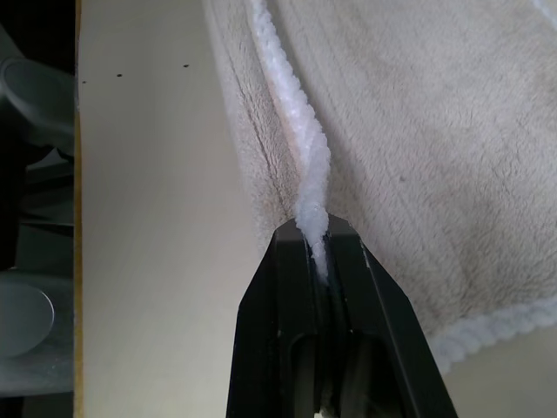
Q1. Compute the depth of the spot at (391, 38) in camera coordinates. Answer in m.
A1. 0.139

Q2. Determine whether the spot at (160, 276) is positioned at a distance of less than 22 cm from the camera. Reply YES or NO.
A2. YES

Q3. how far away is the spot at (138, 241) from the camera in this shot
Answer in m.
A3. 0.150

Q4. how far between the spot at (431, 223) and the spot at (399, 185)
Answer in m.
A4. 0.016

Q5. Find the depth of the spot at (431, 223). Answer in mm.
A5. 105

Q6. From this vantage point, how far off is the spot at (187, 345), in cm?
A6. 13.1

